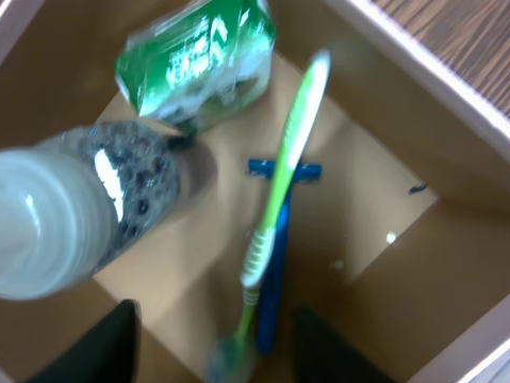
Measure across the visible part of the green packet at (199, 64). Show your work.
Real size: about 5.4 cm
Edge pixels: (130, 102), (273, 25)
Size in pixels = sqrt((273 - 130)^2 + (102 - 25)^2) = 162 px
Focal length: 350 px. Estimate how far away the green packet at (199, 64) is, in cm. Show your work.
Distance from the camera = focal length * real size / size in pixels = 350 * 5.4 / 162 = 11.7 cm
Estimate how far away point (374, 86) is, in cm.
13.3
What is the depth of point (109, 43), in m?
0.162
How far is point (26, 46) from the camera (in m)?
0.125
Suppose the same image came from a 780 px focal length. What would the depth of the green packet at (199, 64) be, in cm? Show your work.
Distance from the camera = focal length * real size / size in pixels = 780 * 5.4 / 162 = 26.0 cm
